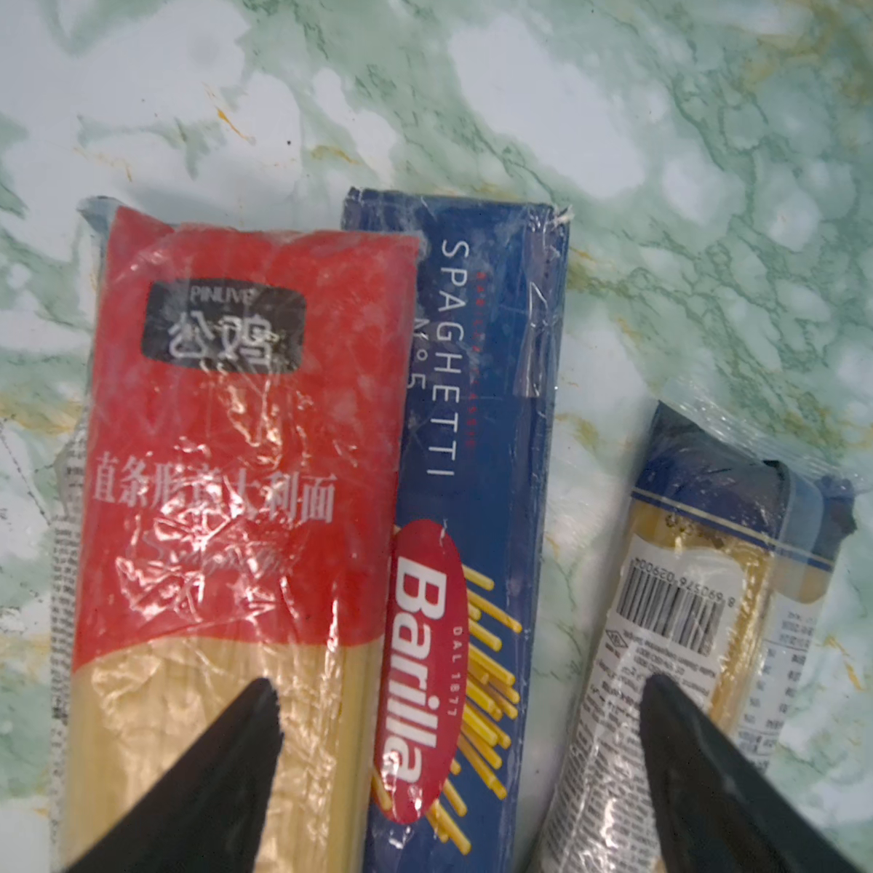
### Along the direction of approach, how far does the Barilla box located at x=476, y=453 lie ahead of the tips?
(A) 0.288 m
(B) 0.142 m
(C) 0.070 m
C

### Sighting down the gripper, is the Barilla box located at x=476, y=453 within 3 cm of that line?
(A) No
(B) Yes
B

